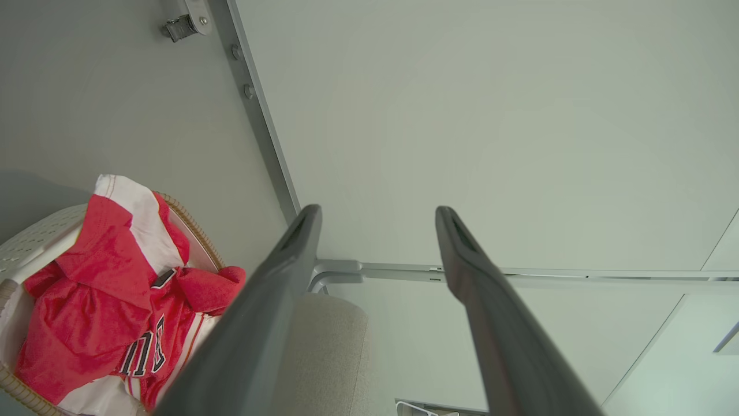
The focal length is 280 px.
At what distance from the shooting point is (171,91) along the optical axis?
0.523 meters

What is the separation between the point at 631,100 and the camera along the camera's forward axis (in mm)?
531

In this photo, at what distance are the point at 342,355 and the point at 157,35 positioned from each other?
71.3 cm

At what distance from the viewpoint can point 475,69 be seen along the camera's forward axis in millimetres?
566

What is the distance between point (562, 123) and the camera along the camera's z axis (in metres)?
0.587

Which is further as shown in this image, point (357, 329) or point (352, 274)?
point (352, 274)

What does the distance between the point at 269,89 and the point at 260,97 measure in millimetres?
36

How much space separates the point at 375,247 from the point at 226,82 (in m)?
0.605

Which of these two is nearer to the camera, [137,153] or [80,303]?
[80,303]

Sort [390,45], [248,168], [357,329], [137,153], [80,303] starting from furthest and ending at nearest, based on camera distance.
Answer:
[248,168], [357,329], [390,45], [137,153], [80,303]

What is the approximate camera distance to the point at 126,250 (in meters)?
0.318

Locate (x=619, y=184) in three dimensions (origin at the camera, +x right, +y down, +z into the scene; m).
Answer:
(0.577, -0.031, 0.632)

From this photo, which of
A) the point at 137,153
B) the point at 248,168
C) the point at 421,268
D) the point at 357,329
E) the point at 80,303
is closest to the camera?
the point at 80,303

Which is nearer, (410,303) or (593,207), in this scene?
(593,207)

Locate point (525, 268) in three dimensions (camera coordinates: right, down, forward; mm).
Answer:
(469, 212, 839)

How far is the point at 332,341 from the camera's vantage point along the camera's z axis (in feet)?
1.995

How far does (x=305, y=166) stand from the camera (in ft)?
2.531

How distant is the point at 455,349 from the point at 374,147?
93.0 cm

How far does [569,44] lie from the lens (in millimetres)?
506

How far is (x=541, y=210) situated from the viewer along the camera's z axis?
2.356 feet

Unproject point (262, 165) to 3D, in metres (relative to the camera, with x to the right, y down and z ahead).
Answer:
(-0.304, -0.092, 0.802)

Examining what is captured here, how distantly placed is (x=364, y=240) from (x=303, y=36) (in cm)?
57.2

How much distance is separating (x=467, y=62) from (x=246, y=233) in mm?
655
